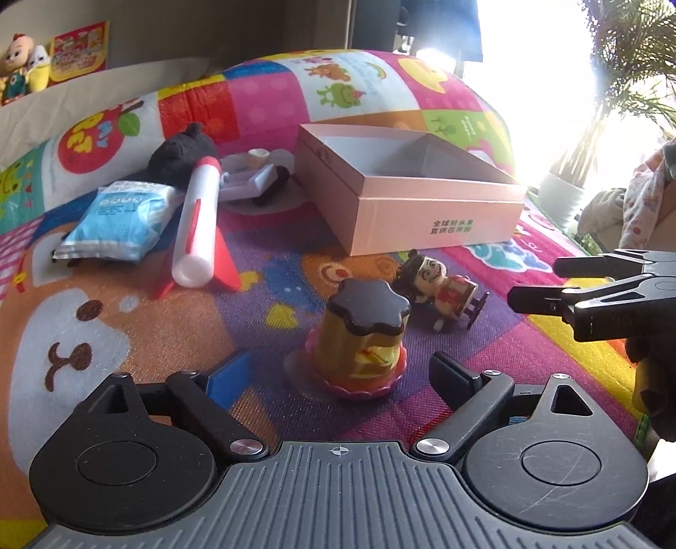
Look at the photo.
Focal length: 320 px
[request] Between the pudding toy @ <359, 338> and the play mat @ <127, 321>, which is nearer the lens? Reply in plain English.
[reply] The pudding toy is closer to the camera.
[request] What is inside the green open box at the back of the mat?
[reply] The open box is pink, not green, and its contents can't be clearly seen.
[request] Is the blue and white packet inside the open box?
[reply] No, it's outside the box.
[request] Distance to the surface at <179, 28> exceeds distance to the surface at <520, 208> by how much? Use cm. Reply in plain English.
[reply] About 47.0cm further away.
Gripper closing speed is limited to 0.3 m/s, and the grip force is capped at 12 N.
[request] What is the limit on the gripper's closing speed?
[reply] 0.3 m/s
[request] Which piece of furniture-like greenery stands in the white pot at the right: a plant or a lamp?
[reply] Plant
